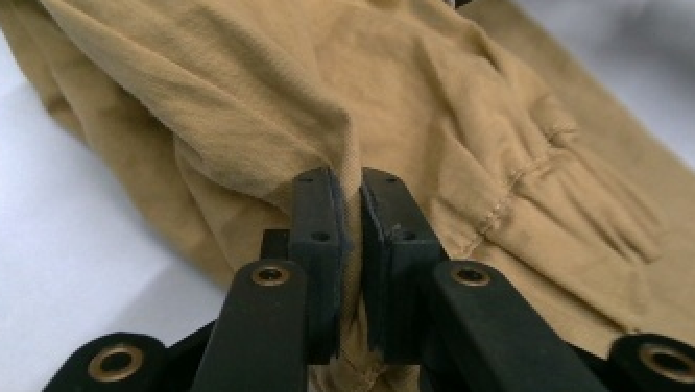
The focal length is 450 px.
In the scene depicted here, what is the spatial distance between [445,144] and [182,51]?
0.280 ft

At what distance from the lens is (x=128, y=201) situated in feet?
0.37

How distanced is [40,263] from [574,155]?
173 millimetres

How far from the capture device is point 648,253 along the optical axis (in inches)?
6.06

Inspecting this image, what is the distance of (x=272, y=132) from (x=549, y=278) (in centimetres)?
8.9

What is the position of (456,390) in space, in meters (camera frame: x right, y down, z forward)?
(0.017, 0.031, 0.073)

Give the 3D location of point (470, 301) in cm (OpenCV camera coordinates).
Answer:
(1.8, 1.6, 6.8)

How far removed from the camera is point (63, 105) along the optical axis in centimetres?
12.4

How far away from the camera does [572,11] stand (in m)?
0.24

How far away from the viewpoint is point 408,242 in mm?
80

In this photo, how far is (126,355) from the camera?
2.31 inches

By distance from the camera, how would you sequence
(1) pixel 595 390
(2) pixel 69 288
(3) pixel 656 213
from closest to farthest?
(1) pixel 595 390
(2) pixel 69 288
(3) pixel 656 213

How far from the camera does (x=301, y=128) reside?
4.06 inches

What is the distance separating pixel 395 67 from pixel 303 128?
7.0 centimetres

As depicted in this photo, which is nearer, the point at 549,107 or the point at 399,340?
the point at 399,340

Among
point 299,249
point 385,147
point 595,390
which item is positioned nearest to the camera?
point 595,390

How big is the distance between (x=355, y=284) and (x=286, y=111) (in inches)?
1.63

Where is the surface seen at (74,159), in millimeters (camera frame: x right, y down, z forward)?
(-77, -10, 122)

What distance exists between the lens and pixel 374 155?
0.14 metres

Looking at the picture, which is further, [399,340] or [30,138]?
[30,138]

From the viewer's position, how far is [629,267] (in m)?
0.15

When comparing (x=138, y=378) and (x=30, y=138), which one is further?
(x=30, y=138)

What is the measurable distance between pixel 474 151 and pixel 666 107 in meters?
0.14
